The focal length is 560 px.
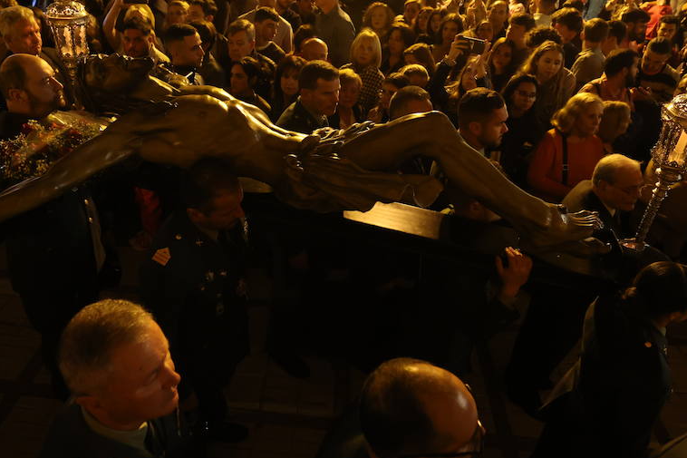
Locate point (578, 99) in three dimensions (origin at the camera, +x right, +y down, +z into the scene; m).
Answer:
(1.49, -0.84, 3.54)

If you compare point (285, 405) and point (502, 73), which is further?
point (502, 73)

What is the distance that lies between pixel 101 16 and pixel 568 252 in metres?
6.62

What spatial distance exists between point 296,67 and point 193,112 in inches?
82.8

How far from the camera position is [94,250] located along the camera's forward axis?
119 inches

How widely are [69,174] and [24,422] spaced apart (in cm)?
189

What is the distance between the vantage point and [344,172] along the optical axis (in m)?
2.40

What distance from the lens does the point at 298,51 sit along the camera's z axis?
16.4 feet

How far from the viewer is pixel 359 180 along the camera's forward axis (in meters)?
2.41

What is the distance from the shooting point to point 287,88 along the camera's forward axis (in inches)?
172

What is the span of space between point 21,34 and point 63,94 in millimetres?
1364

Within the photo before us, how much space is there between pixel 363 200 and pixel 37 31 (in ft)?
10.4

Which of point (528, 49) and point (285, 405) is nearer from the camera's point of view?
point (285, 405)

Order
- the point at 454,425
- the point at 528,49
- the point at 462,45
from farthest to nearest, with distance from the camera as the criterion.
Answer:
the point at 528,49
the point at 462,45
the point at 454,425

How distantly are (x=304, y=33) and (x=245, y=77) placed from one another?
1.57m

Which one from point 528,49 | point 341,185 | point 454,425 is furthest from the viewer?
point 528,49

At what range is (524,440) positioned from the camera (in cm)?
363

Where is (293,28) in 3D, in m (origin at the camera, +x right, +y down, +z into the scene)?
(-0.62, -2.44, 6.47)

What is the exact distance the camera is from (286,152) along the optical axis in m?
2.51

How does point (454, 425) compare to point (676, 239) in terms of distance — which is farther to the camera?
point (676, 239)

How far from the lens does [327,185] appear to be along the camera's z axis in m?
2.41

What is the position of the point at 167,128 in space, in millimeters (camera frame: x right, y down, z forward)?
(-789, -453, 2395)

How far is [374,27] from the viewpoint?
5.97m
